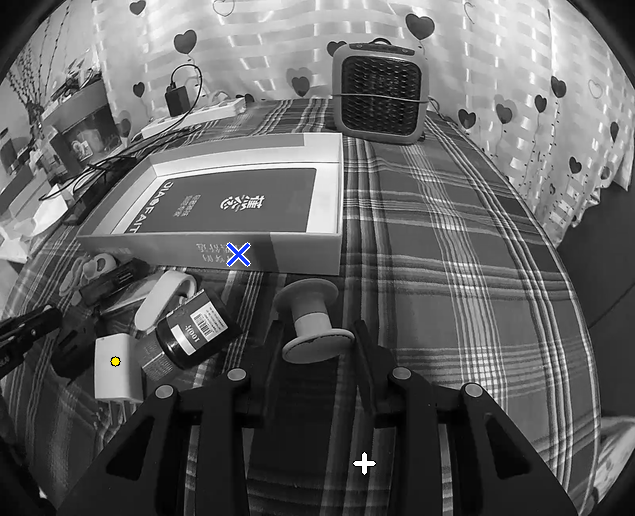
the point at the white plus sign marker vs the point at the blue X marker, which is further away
point at the blue X marker

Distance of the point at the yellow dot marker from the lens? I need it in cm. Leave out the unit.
9.5

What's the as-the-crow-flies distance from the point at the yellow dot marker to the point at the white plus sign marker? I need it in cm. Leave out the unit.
14.1

